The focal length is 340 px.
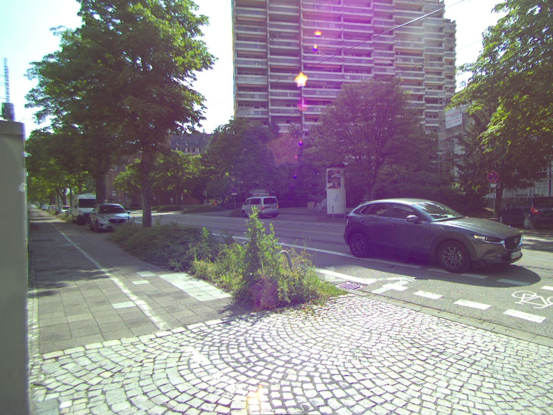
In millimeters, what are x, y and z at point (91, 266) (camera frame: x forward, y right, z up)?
(8101, -4317, -1318)

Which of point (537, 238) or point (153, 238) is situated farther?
point (537, 238)

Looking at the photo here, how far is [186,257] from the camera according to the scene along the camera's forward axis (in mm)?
8175

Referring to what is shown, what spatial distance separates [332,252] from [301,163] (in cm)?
3834

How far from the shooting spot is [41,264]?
822 cm

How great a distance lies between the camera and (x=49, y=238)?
14366 mm

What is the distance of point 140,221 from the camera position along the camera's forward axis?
45.6 ft

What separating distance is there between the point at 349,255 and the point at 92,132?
18.8 m

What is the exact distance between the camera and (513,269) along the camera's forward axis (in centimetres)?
701

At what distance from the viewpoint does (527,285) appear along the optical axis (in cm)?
580

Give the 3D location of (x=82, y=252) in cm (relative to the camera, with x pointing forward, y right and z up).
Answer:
(1043, -581, -130)

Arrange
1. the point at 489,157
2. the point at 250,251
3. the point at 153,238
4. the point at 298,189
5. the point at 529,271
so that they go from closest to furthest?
the point at 250,251 < the point at 529,271 < the point at 153,238 < the point at 489,157 < the point at 298,189

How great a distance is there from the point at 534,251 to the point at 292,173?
134 feet

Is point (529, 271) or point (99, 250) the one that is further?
point (99, 250)

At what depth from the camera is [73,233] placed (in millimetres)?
16709

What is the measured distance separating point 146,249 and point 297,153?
145 feet

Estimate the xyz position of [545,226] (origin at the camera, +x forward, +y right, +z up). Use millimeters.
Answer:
(15265, 12423, -822)

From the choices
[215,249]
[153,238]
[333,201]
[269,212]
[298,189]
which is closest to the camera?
[215,249]

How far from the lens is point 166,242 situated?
9239 millimetres

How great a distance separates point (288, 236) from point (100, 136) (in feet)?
47.5

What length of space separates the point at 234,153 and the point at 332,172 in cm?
1744

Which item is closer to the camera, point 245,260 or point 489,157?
point 245,260

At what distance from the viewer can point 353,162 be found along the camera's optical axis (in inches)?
1155
